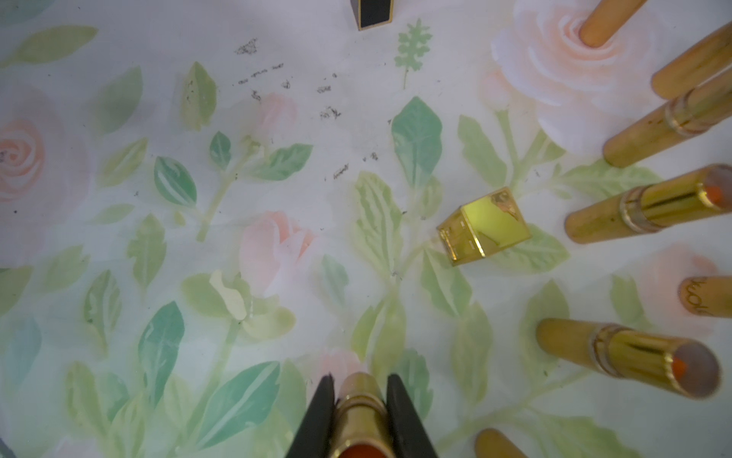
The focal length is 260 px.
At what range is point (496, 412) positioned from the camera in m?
0.129

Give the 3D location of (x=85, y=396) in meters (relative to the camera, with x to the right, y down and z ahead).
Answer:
(-0.144, 0.076, 0.134)

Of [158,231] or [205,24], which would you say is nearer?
[158,231]

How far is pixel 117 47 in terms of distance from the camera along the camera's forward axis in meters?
0.166

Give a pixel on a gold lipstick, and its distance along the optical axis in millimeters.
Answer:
[360,412], 75 millimeters

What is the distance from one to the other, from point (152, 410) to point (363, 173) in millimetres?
162

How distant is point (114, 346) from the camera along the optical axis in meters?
0.137

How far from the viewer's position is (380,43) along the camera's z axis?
0.164 m

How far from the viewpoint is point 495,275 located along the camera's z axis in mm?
140

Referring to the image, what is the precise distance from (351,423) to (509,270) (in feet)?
0.375

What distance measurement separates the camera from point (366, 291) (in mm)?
139

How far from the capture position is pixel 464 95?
6.18 inches

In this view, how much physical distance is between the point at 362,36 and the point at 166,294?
0.186 metres

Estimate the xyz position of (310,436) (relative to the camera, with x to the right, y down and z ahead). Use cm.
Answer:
(-1.2, 4.7, 6.6)

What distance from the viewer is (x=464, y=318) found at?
0.136 metres

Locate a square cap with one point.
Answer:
[482,226]

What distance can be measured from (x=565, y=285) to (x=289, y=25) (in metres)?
0.221

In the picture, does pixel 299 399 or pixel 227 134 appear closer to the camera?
pixel 299 399
